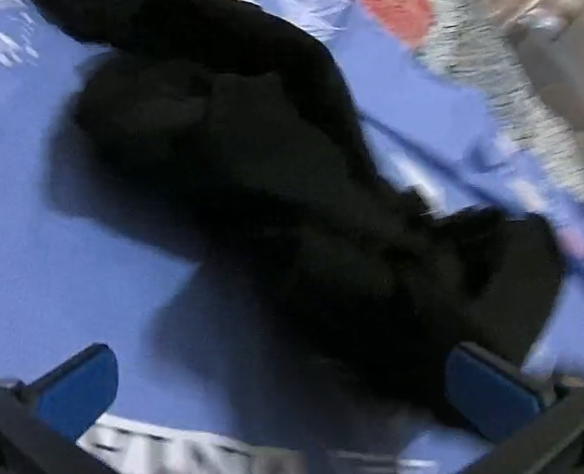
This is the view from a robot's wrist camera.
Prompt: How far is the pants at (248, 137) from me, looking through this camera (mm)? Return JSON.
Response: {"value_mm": 240}

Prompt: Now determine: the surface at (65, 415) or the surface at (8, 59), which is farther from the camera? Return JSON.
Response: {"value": "surface at (8, 59)"}

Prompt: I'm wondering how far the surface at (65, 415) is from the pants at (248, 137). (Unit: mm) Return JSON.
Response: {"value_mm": 163}

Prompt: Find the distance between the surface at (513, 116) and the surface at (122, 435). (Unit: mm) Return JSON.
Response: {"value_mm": 854}

